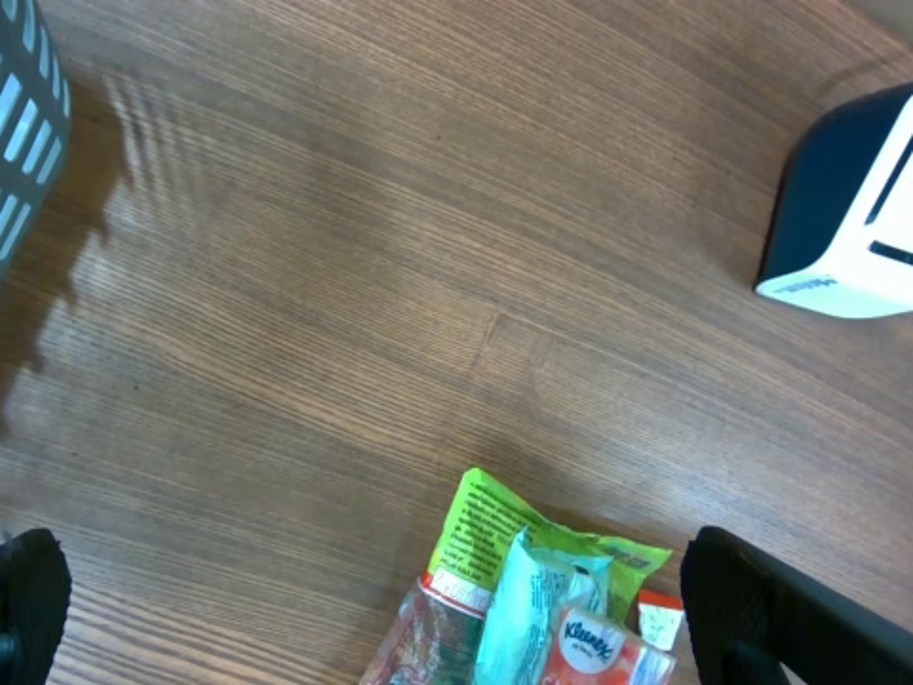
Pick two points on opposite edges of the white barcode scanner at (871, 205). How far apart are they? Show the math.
Physical span ≈ 12.6 cm
Opposite edges: (871, 96), (871, 316)
Span in the image = 316 − 96 = 220 px
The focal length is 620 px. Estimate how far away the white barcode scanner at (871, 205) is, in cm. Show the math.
Distance from the camera = focal length × physical span / span in the image = 620 × 12.6 / 220 = 35.5 cm
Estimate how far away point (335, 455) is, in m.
0.342
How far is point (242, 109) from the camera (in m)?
0.327
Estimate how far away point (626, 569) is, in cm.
36.5
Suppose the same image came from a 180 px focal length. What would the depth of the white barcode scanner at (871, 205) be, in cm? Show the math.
Distance from the camera = focal length × physical span / span in the image = 180 × 12.6 / 220 = 10.3 cm
